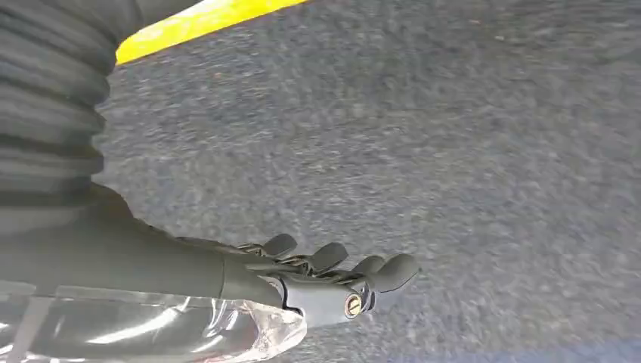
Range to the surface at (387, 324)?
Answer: 90.3 centimetres
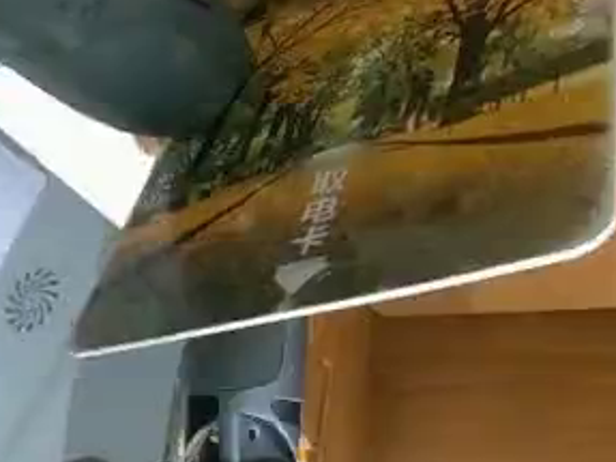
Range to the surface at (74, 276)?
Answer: 118.7 centimetres
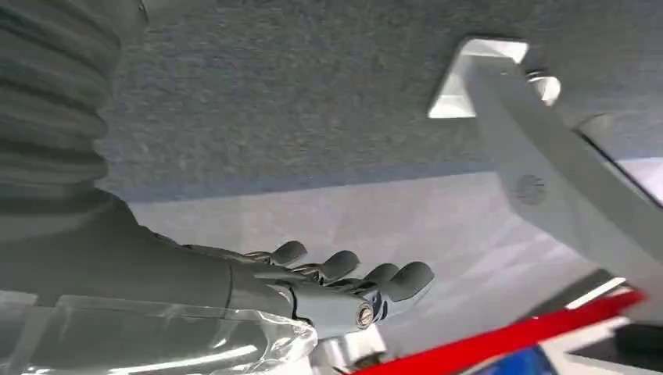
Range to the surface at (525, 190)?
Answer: 99.3 centimetres
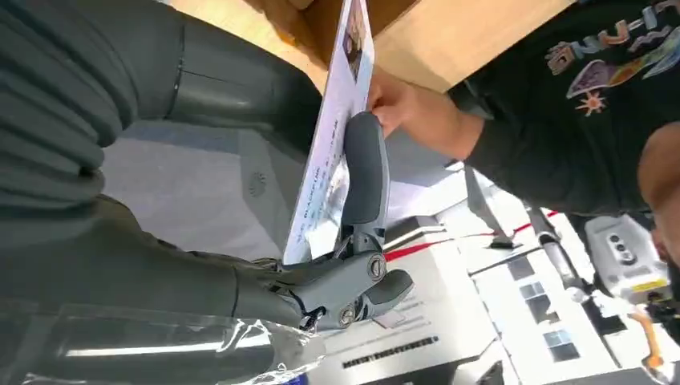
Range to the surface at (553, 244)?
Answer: 161.0 centimetres
